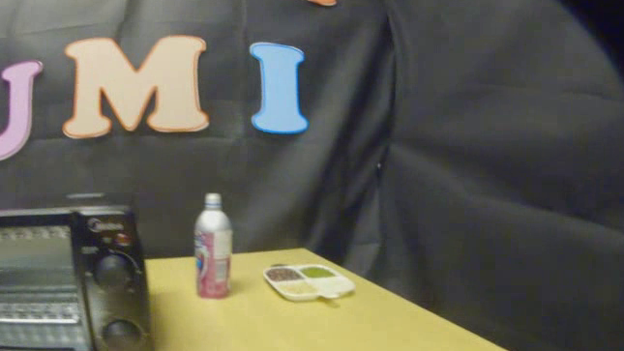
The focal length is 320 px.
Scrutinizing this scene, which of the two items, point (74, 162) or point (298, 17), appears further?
point (298, 17)

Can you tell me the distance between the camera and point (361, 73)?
933 mm

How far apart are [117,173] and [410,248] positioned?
84.5cm

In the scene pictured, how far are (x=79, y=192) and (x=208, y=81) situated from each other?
445mm

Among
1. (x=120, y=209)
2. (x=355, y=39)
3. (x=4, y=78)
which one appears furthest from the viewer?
(x=355, y=39)

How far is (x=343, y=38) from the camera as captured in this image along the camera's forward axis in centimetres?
92.9

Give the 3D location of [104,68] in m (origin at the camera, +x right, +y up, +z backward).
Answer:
(-0.454, 0.331, -0.607)

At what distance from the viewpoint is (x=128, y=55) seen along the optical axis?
0.638 meters

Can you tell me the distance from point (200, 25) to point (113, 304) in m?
0.789

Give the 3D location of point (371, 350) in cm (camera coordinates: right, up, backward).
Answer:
(9.3, -24.0, -34.1)

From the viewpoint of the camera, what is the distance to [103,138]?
2.030ft

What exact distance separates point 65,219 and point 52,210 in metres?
0.016

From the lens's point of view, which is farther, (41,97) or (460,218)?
(460,218)

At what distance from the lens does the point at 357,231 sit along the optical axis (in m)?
1.011

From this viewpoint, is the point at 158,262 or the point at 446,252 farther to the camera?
the point at 446,252

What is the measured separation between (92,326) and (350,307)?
396 millimetres

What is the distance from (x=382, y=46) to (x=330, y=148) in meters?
0.480

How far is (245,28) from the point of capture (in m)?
0.782

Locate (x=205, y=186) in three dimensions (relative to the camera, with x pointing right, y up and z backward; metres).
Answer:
(-0.258, -0.026, -0.745)

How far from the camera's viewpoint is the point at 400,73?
97.3cm

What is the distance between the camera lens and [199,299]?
467mm

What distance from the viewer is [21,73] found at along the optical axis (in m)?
0.506

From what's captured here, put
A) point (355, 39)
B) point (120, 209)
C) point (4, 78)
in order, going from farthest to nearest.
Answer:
point (355, 39), point (4, 78), point (120, 209)
